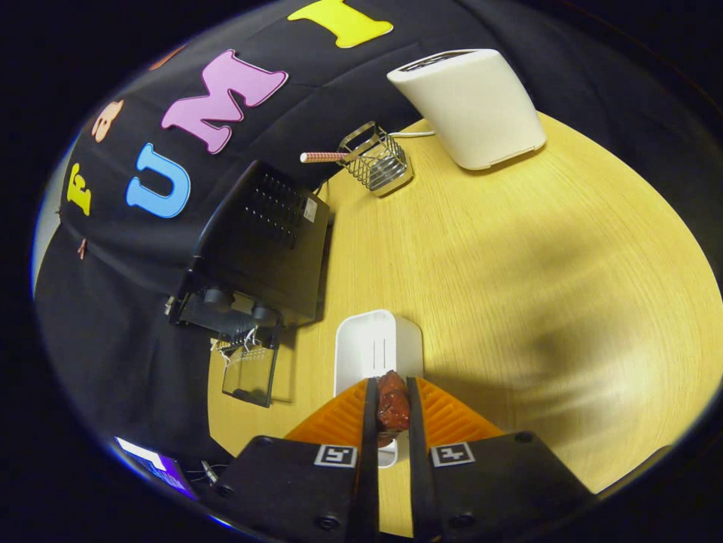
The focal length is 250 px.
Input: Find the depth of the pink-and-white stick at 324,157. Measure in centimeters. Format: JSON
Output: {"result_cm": 30.6}
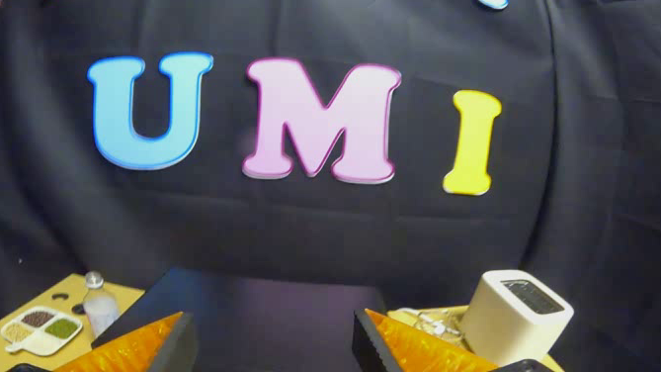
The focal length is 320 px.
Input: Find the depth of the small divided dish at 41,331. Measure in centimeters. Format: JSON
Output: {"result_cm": 36.1}
